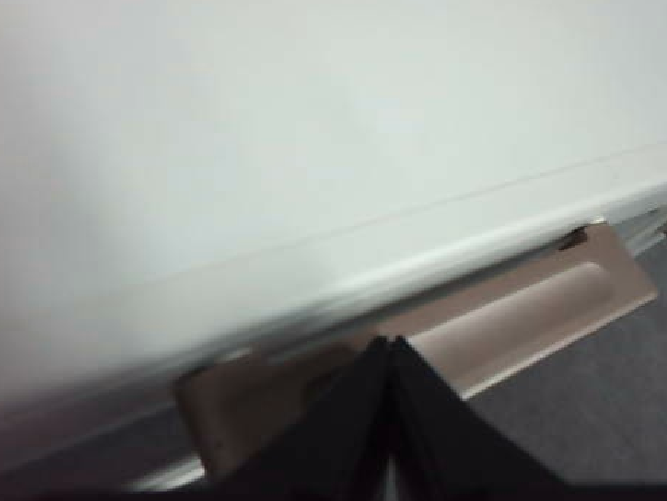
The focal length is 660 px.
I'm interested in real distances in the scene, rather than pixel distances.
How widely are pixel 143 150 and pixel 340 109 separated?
0.047 m

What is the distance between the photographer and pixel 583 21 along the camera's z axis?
0.712 ft

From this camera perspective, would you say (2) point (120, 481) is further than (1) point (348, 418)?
Yes

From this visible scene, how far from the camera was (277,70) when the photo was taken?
0.502ft

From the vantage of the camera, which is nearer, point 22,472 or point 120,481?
point 22,472

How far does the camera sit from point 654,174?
0.190 m

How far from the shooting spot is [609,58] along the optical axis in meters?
0.212

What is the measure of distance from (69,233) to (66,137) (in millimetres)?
20

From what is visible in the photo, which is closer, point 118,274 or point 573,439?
point 118,274

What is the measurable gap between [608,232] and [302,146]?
0.098m

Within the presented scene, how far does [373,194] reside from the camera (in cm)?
14.7

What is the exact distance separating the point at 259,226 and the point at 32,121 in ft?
0.147

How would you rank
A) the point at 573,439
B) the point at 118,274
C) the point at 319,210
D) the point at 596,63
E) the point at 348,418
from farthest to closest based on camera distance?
the point at 573,439, the point at 596,63, the point at 319,210, the point at 118,274, the point at 348,418

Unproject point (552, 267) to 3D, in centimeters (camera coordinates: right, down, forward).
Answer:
(5.8, 0.5, 17.2)

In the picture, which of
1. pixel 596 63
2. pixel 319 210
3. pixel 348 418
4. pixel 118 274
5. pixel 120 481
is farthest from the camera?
pixel 596 63

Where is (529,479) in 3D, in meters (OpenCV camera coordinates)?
(0.023, 0.027, 0.079)

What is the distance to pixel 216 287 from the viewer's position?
0.123m

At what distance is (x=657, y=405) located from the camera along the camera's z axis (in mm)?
422

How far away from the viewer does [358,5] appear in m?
0.175

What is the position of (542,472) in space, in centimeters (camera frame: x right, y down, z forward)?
(2.6, 2.8, 8.1)

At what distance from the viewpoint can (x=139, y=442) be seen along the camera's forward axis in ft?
0.480

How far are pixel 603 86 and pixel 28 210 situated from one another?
167 millimetres

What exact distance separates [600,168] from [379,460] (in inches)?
4.55
